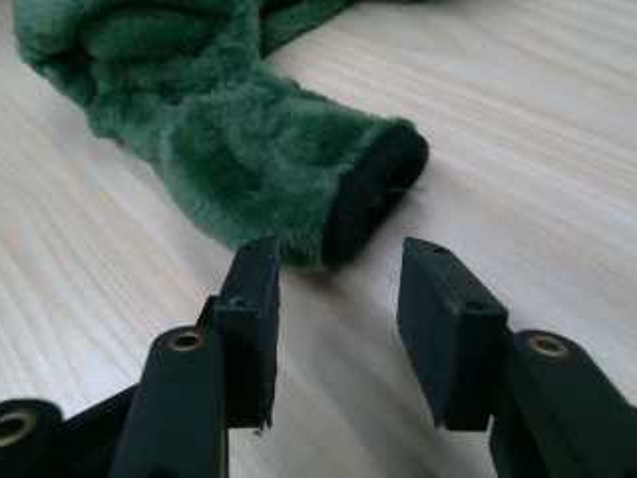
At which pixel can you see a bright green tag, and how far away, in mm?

not in view

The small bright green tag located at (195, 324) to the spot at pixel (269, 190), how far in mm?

can't see any small bright green tag

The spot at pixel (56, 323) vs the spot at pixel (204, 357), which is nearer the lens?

spot at pixel (204, 357)

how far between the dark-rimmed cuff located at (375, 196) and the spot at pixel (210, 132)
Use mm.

64

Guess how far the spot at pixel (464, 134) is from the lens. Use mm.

150

